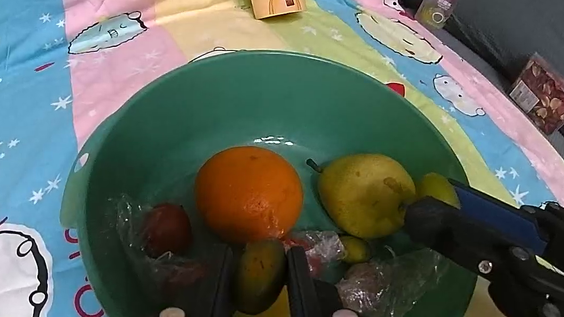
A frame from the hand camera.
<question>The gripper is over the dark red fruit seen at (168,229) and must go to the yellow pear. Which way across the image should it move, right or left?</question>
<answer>right</answer>
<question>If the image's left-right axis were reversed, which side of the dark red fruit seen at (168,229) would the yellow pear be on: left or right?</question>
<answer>left</answer>
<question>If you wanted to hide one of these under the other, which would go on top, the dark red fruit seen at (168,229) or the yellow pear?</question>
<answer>the yellow pear</answer>
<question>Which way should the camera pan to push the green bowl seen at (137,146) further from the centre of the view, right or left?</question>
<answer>right</answer>
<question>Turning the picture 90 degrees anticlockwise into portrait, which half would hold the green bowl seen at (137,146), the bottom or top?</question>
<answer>bottom</answer>
